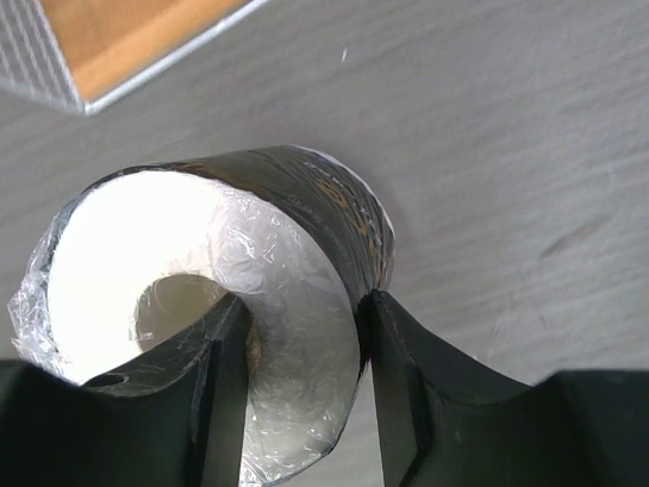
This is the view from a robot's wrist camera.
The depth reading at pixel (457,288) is 26.5 cm.
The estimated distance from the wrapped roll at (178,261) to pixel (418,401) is 8.1 cm.
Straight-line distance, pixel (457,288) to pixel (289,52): 17.3 cm.
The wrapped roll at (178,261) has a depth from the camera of 12.9 cm.
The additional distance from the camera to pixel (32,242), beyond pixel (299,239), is 20.7 cm.
